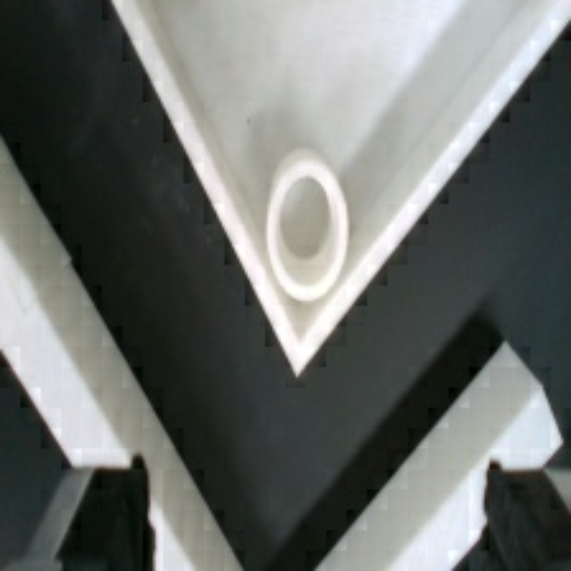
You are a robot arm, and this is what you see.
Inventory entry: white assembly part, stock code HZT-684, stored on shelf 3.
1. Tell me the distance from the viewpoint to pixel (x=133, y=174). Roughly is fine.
about 18 cm
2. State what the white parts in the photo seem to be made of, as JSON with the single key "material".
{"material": "plastic"}
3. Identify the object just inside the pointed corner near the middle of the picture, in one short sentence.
It is a white, hollow, ring-shaped socket.
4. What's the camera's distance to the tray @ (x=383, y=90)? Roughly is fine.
about 18 cm
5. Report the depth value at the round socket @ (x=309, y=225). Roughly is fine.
about 18 cm
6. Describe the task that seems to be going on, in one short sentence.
The robot seems to be putting together a piece of furniture or a similar object from separate parts.
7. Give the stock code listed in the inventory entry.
HZT-684
